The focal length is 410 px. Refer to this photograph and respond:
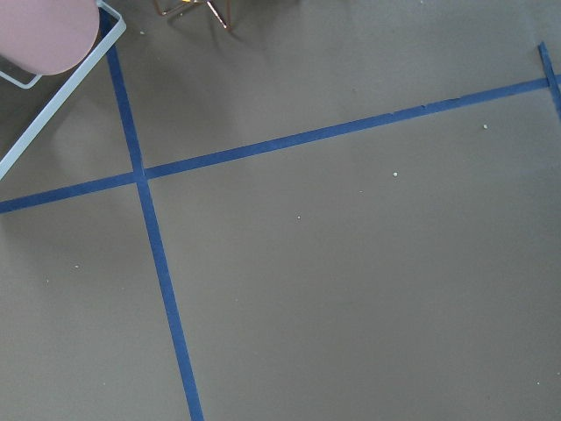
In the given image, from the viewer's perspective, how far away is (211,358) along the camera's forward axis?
34.3cm

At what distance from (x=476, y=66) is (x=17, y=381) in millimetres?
489

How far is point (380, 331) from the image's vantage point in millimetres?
357

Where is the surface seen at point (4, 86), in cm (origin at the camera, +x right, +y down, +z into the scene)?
(-23.5, -10.8, 34.5)

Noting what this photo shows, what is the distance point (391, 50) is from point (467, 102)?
8.7cm

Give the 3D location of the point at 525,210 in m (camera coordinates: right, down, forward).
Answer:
(0.227, -0.002, 0.378)

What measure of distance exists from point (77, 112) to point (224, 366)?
0.822ft

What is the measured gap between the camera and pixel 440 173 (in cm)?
37.4

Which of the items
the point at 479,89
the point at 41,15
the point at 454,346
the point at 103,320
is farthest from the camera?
the point at 479,89

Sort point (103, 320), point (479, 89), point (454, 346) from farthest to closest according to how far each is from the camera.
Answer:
point (479, 89), point (454, 346), point (103, 320)

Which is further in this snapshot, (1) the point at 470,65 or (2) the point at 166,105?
(1) the point at 470,65

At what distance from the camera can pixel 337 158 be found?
36.7 cm

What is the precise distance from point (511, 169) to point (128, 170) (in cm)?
34.7

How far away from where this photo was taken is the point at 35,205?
341 millimetres

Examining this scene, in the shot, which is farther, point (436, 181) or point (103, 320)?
point (436, 181)

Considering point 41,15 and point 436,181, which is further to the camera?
point 436,181

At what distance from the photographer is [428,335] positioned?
0.360 metres

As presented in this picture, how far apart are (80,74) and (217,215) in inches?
6.62

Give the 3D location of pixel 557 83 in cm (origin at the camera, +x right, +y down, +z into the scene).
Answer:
(26.7, -12.5, 39.2)

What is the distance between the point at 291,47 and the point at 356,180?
135 millimetres

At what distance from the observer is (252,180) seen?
1.177 ft

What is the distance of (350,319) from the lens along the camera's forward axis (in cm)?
35.5

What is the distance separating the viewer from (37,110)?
0.346 m
